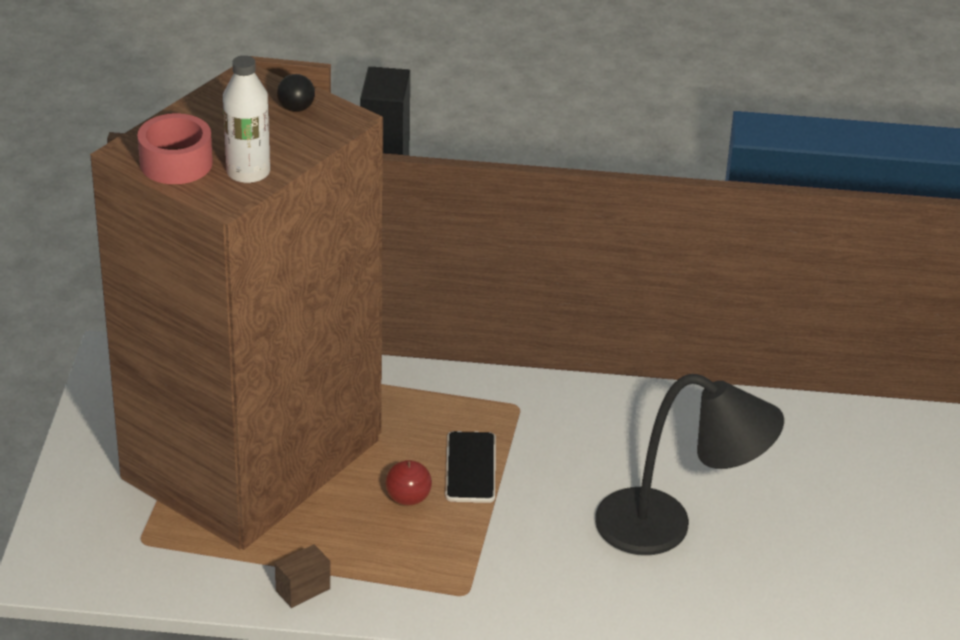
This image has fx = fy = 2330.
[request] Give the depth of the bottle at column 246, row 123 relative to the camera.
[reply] 3.06m
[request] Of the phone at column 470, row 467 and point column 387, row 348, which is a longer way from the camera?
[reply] point column 387, row 348
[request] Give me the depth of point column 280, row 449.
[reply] 3.38m
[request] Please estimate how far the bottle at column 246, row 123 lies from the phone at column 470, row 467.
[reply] 0.75m
